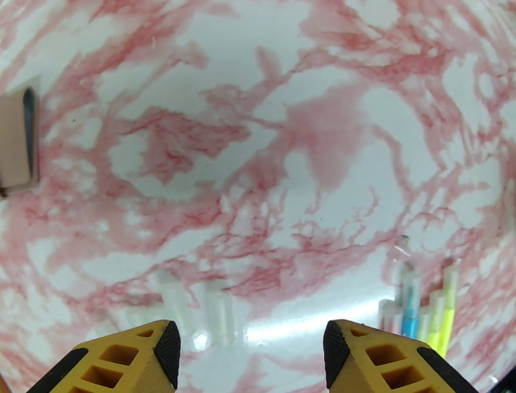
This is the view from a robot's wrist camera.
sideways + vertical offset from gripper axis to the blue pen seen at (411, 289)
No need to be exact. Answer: 0.12m to the right, then 0.05m down.
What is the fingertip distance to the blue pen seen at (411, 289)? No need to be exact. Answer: Approximately 0.14m.
